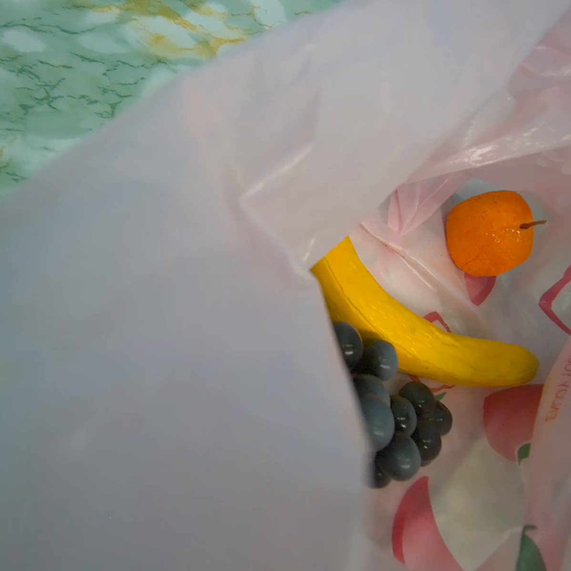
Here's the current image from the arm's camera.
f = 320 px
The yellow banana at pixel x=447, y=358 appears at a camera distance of 17.2 cm.
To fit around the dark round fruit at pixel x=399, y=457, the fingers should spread 1.6 cm.
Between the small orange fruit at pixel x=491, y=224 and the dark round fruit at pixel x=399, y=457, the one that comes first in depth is the dark round fruit.
